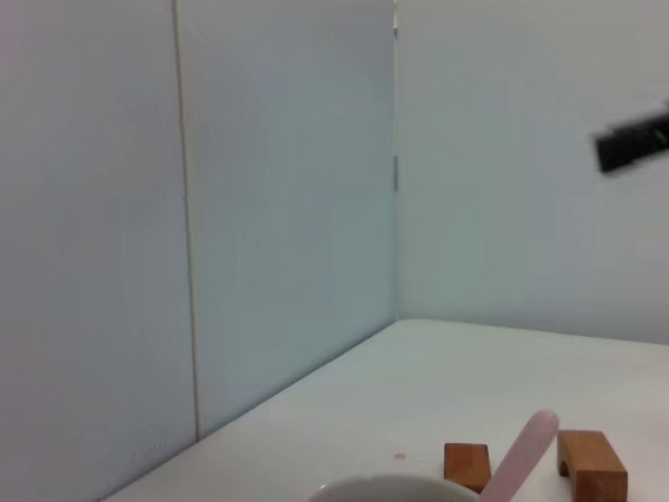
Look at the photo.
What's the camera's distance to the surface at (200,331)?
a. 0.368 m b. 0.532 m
b
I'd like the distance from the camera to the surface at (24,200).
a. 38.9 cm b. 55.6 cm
a
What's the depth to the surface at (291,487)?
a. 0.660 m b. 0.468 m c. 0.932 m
b
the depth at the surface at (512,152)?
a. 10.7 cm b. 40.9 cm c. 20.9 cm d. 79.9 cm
d
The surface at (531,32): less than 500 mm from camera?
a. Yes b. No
b
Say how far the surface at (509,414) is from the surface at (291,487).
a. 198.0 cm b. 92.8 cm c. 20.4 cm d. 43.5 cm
c
